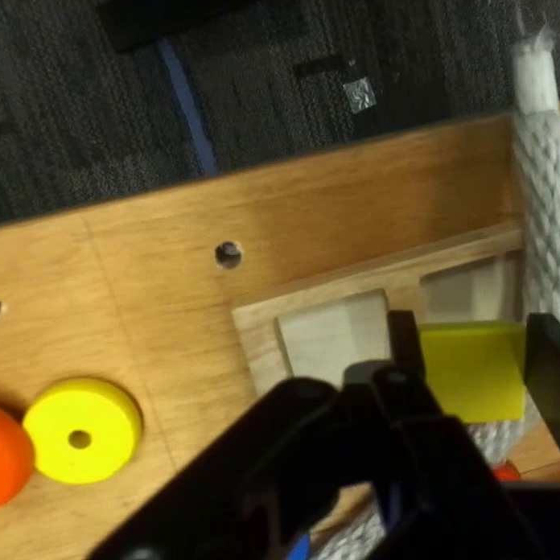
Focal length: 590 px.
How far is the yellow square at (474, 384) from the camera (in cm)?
17.3
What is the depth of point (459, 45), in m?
1.045
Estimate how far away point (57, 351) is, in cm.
19.9
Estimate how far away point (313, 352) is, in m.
0.208
